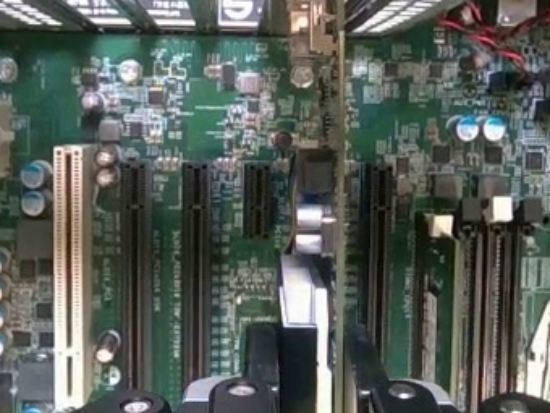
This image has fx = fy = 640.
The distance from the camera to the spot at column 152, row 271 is 21.9 centimetres.
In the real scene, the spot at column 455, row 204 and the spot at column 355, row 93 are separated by 5.2 centimetres, point to point.
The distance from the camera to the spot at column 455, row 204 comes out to 22.3 centimetres.
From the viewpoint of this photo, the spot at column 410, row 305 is 22.8 centimetres away.
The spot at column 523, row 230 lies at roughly 21.7 centimetres from the camera.
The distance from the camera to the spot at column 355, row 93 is 21.8 centimetres.
